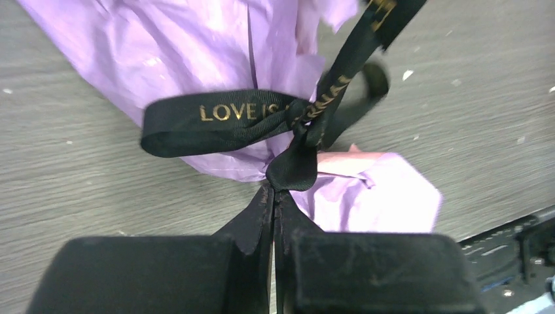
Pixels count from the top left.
Operator: Can you tell how far the spot at (526, 190) is from the camera? (in cm) Round it.
Robot: approx. 35 centimeters
Operator: Could you work out the distance between the spot at (88, 199) and the spot at (550, 149)? (in cm) Round it.
Robot: approx. 51 centimeters
Operator: How far back from the lens is the spot at (205, 150)? (in cm) Round it.
Robot: approx. 16 centimeters
